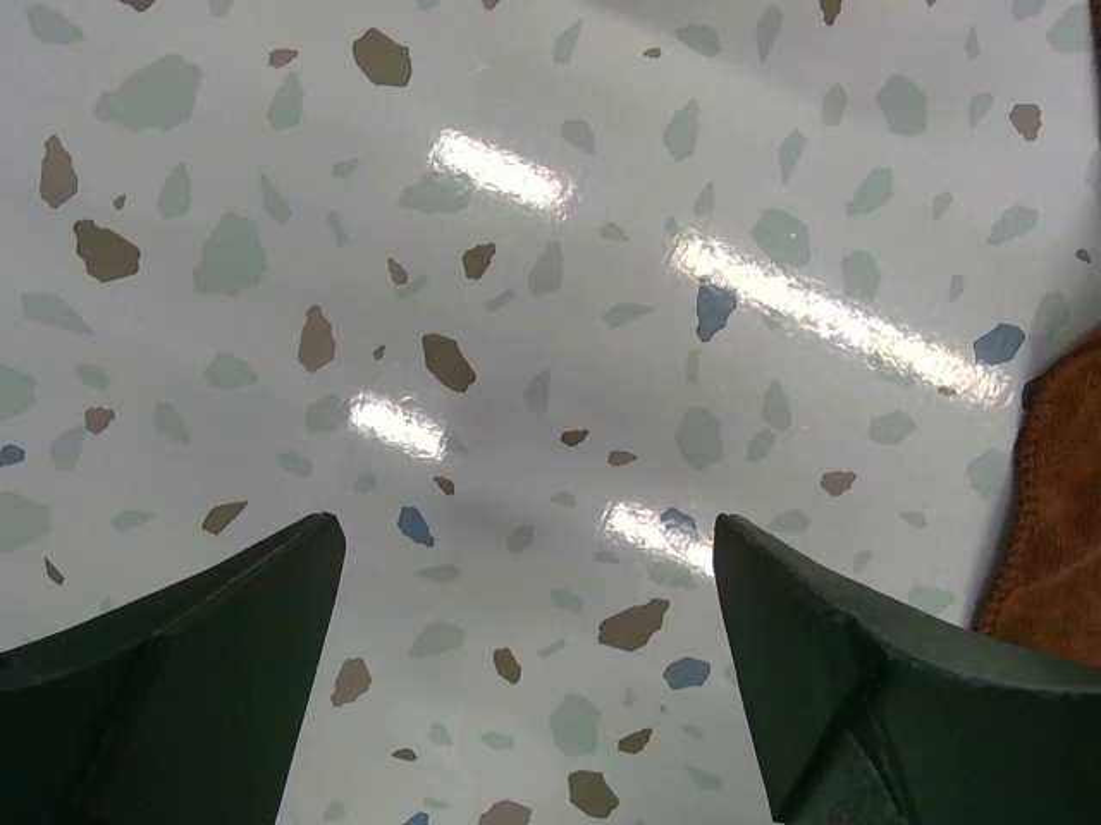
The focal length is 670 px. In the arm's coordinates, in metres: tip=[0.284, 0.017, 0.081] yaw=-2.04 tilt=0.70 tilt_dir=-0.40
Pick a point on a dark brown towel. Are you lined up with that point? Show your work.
Dark brown towel: at (1041, 605)
Going straight down, the gripper lands at: (546, 462)
Gap right in the picture ≈ 0.161 m
Gap up in the picture ≈ -0.045 m
Picture right, in the arm's axes = (cos(yaw), sin(yaw)) = (cos(-2.04), sin(-2.04)) = (-0.452, -0.892)
Picture up, in the arm's axes = (-sin(yaw), cos(yaw)) = (0.892, -0.452)
Move = gap right × picture right + gap up × picture up = 0.161 × (-0.452, -0.892) + (-0.045) × (0.892, -0.452) = (-0.113, -0.123) m
New position = tip + move = (0.284, 0.017) + (-0.113, -0.123) = (0.171, -0.106) m
Length of the move = √((-0.113)² + (-0.123)²) = 0.167 m
Lined up (within 0.02 m)? 0.167 ≥ 0.02, so no
